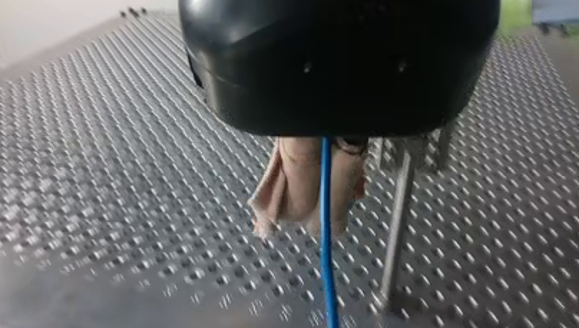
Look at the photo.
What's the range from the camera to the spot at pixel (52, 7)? It's 1475 millimetres away.
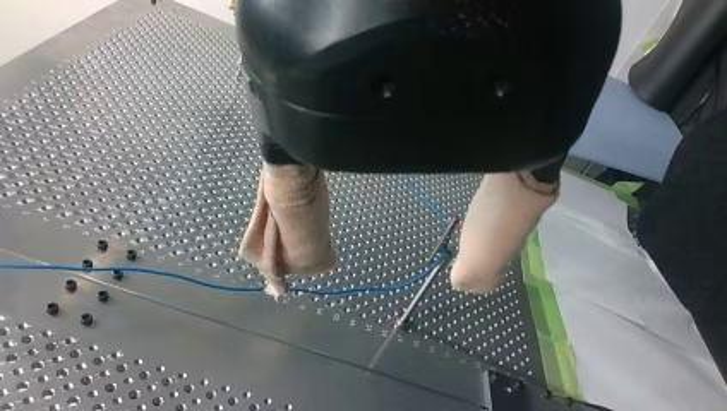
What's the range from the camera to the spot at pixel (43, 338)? It's 444 millimetres away.
